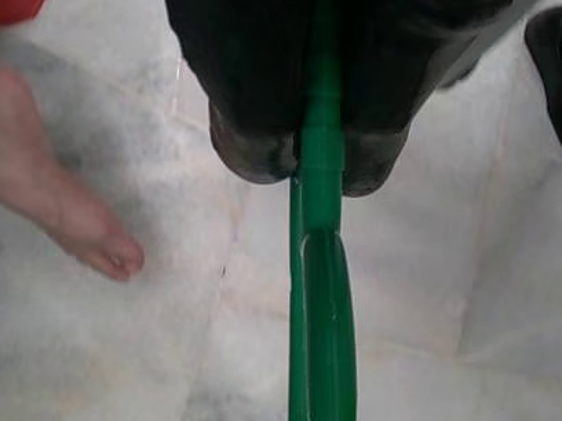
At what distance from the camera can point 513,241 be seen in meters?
0.593

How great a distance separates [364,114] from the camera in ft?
0.233

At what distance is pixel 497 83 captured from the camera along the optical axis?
59.5 centimetres

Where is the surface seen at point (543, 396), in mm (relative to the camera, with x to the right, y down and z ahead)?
(288, 205, 586)

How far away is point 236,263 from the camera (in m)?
0.593

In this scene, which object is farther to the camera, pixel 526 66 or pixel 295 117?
pixel 526 66

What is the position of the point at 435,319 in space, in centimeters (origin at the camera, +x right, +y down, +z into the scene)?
(16.9, 12.0, 59.1)

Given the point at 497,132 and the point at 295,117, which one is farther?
the point at 497,132

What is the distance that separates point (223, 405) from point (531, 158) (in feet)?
1.417

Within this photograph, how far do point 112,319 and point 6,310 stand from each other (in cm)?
11.7

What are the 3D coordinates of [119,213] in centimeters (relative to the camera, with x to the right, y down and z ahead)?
(-17.3, 0.4, 59.3)

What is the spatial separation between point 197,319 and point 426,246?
0.854 feet

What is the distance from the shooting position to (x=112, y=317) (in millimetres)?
595

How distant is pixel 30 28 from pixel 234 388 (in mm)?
445

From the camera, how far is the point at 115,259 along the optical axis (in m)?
0.505

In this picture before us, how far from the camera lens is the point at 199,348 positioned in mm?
595

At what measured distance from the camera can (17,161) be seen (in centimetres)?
41.5

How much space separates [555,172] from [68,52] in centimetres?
54.7

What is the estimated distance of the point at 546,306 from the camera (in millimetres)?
593

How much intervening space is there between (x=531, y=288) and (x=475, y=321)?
72 mm
